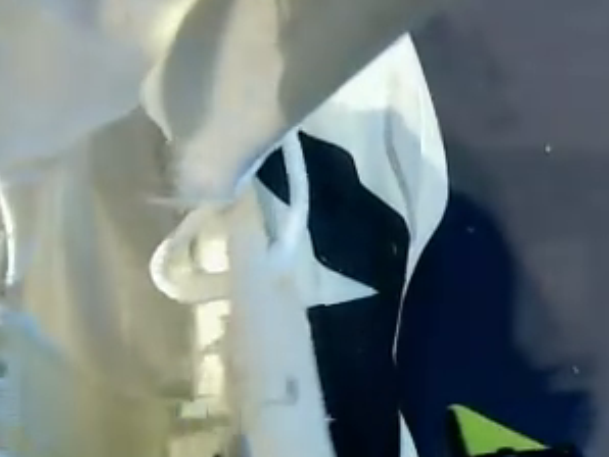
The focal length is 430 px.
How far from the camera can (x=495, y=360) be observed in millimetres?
134

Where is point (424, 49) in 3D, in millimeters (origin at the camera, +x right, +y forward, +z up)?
(40, 142, 65)

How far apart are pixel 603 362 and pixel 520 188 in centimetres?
7.3

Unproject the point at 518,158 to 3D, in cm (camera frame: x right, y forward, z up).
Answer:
(7.2, 13.3, 2.5)

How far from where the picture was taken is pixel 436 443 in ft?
0.451

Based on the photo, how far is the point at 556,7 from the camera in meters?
0.130

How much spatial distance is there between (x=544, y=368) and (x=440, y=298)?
0.154 ft

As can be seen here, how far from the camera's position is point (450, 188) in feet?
0.455

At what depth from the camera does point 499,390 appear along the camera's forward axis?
13.3cm

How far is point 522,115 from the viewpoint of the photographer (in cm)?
13.3

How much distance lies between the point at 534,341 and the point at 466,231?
47mm

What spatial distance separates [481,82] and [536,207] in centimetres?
4.9

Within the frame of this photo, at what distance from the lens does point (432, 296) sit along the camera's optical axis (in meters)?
0.140

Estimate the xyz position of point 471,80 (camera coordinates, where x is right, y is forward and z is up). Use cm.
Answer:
(5.7, 13.8, 5.4)

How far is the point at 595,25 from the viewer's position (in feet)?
0.412

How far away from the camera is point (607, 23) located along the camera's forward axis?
0.408 feet

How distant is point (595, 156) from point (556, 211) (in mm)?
26
